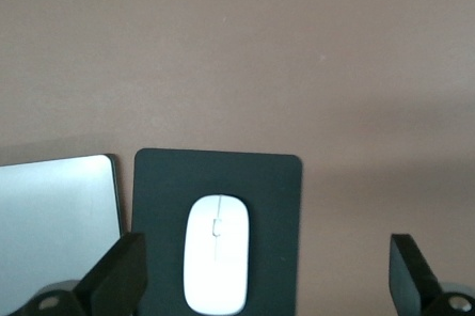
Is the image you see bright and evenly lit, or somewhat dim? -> It's somewhat dim, with soft shadows on the surface.
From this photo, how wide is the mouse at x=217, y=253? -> ~60 mm
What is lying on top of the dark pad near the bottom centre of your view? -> It's a white computer mouse.
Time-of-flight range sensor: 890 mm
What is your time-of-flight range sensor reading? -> 890 mm
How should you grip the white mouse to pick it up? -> Gently, by its long sides.
